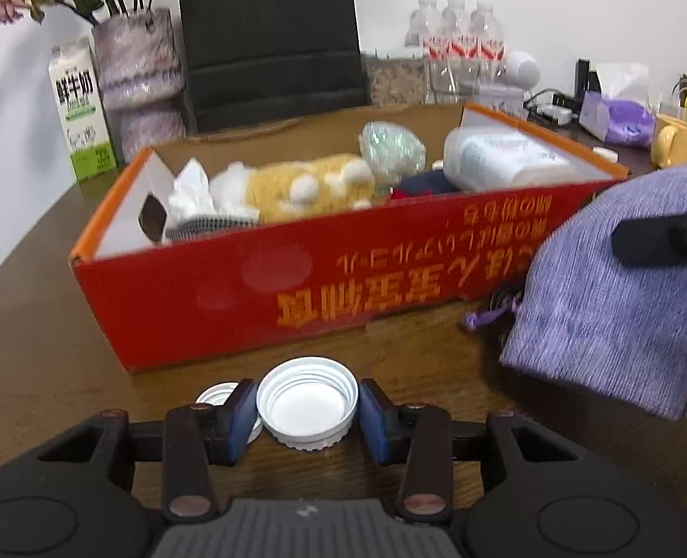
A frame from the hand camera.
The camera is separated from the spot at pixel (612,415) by 15.2 centimeters.
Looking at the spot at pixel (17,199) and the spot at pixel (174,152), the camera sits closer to the spot at pixel (174,152).
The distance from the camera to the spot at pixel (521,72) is 64.2 centimeters.
